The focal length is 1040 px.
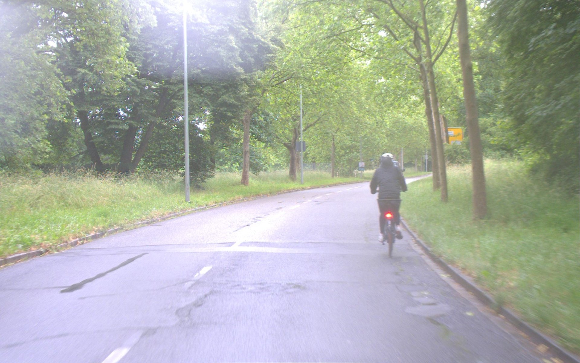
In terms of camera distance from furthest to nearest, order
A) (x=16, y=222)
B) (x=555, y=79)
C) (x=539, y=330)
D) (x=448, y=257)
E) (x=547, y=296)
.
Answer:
(x=555, y=79)
(x=16, y=222)
(x=448, y=257)
(x=547, y=296)
(x=539, y=330)

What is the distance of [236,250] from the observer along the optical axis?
19.2 meters

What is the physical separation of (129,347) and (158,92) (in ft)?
146

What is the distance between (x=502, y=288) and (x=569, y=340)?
3441 mm

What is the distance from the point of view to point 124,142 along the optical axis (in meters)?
48.2

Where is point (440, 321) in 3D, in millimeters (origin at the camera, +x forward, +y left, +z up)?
(10788, -1587, -1483)

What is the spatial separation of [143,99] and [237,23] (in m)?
5.95

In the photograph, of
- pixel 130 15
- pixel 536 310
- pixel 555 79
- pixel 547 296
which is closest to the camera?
pixel 536 310

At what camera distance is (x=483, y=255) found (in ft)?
50.6

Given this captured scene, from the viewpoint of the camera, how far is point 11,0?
137ft

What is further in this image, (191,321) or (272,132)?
(272,132)

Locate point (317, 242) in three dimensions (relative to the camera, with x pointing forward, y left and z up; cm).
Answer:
(2086, -60, -130)

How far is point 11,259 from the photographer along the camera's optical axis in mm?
17366

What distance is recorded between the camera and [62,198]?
3233 centimetres

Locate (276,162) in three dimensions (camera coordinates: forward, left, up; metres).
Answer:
(77.81, 0.89, 1.11)

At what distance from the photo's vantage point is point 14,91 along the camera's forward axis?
127 feet

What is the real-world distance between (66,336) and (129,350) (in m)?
1.09

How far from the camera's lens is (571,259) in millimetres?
13796

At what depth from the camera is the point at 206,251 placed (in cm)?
1922

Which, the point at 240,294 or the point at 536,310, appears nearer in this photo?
the point at 536,310

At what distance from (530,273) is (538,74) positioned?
20.7 metres

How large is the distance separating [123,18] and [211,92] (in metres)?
13.4

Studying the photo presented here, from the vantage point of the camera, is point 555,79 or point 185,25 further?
point 185,25
